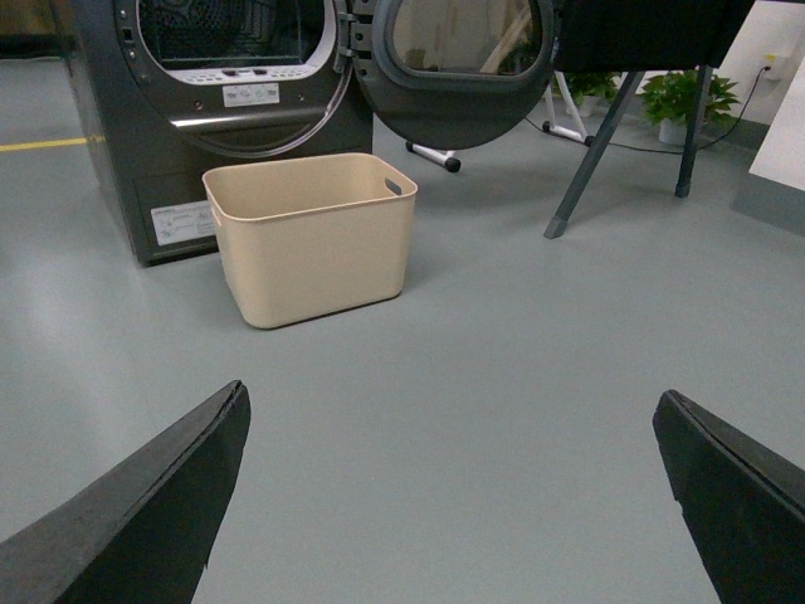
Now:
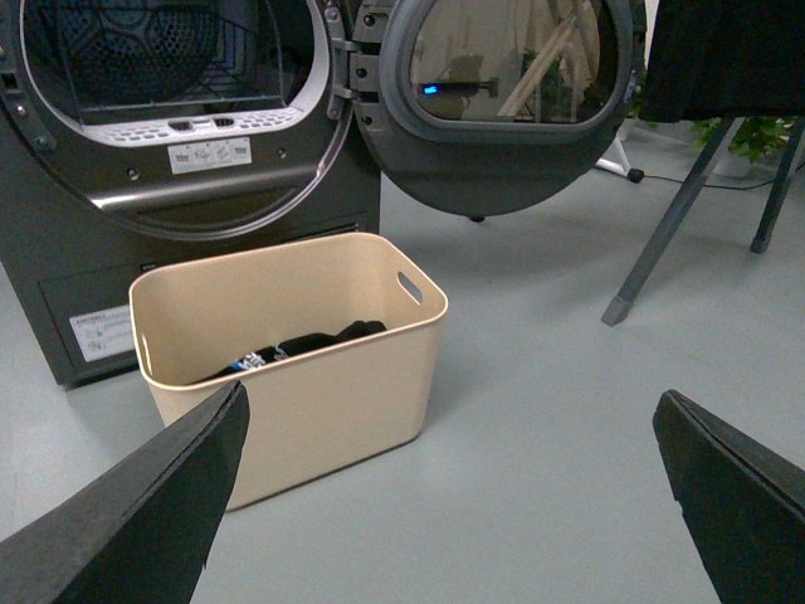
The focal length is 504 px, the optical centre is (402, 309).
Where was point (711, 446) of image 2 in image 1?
on the gripper
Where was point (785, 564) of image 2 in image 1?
on the gripper
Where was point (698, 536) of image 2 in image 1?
on the gripper
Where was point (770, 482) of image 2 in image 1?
on the gripper
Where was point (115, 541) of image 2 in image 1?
on the gripper
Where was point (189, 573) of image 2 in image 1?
on the gripper
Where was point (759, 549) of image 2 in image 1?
on the gripper
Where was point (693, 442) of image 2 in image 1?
on the gripper
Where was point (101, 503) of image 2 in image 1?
on the gripper
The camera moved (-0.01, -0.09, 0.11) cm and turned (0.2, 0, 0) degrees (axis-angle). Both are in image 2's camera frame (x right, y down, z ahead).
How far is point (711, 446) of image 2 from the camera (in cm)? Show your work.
Same point in image 1: it moves with the camera, so can't triangulate
Estimated depth ≈ 8.4 cm
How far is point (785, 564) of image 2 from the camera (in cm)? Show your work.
Same point in image 1: it moves with the camera, so can't triangulate
Estimated depth ≈ 7.1 cm
